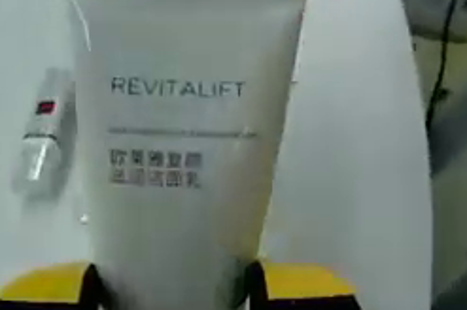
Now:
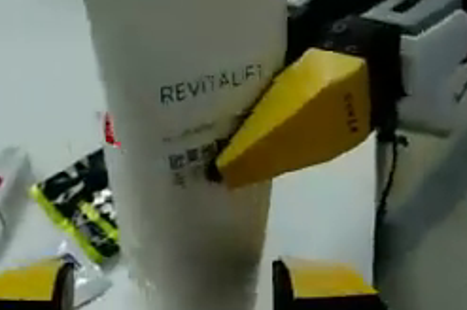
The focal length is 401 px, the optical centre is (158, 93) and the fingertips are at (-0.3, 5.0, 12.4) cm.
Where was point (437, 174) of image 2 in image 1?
out of view
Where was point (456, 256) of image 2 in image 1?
out of view
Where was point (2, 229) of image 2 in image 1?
[61, 156]
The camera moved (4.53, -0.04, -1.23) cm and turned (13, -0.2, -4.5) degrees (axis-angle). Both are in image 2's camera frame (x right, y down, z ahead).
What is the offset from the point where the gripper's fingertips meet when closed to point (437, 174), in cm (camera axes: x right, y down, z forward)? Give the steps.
Match in image 1: out of view, so can't triangulate
Depth by eye ≈ 24.2 cm
Right of the camera ≈ 20.8 cm
Down from the camera ≈ 6.1 cm
From the fingertips = (right, down, depth) − fingertips = (20.8, 6.1, 24.2) − (-0.3, 5.0, 12.4) = (21.1, 1.1, 11.8) cm
Between the fingers? no
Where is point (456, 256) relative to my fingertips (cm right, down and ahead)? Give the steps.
Match in image 1: out of view, so can't triangulate
Depth by eye ≈ 19.6 cm
Right of the camera ≈ 19.9 cm
Down from the camera ≈ 10.9 cm
From the fingertips = (right, down, depth) − fingertips = (19.9, 10.9, 19.6) − (-0.3, 5.0, 12.4) = (20.2, 5.9, 7.2) cm
Between the fingers? no
